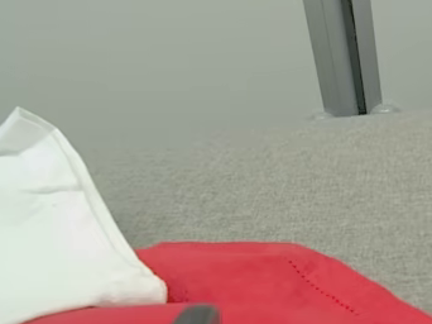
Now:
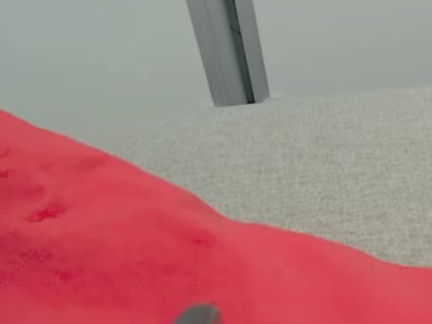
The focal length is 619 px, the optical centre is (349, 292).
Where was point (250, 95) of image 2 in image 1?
[362, 103]
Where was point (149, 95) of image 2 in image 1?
[260, 100]
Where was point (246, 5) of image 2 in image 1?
[364, 9]
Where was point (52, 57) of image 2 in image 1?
[168, 62]
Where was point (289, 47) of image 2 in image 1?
[405, 51]
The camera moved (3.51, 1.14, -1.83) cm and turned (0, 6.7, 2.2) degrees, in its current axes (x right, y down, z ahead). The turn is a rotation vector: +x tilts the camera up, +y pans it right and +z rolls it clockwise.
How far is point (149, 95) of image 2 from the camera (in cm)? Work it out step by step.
Match in image 1: (260, 100)
Lens distortion: small
Corrected for the turn = (260, 100) rotated by (0, -6.7, -2.2) degrees = (177, 100)
Shift in x = 177 - 149 = 28 px
Pixels from centre = 177 - 349 = -172 px
Depth = (focal length · move right - pixels from centre · move ahead) / shift = (619 · 3.51 - (-172) · (-1.83)) / 28 = (2172.69 - 314.76) / 28 = 1857.93 / 28 = 66.4 cm
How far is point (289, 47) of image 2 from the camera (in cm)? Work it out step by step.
Match in image 1: (405, 51)
Lens distortion: small
Corrected for the turn = (405, 51) rotated by (0, -6.7, -2.2) degrees = (323, 51)
Shift in x = 323 - 289 = 34 px
Pixels from centre = 323 - 349 = -26 px
Depth = (focal length · move right - pixels from centre · move ahead) / shift = (619 · 3.51 - (-26) · (-1.83)) / 34 = (2172.69 - 47.58) / 34 = 2125.11 / 34 = 62.5 cm
